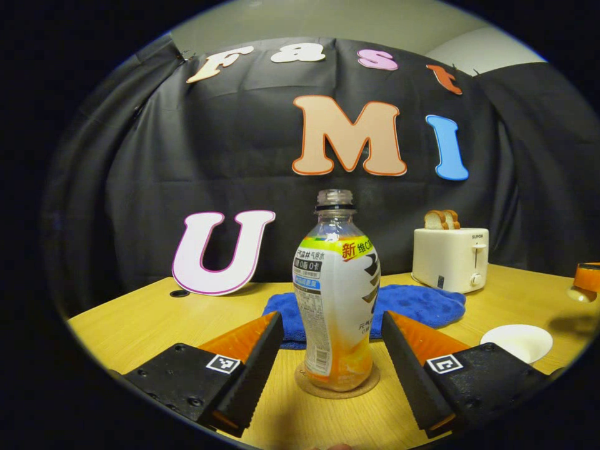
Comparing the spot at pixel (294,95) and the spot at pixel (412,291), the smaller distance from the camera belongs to the spot at pixel (412,291).
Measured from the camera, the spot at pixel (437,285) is 41 cm away.
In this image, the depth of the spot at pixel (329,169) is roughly 61 cm.
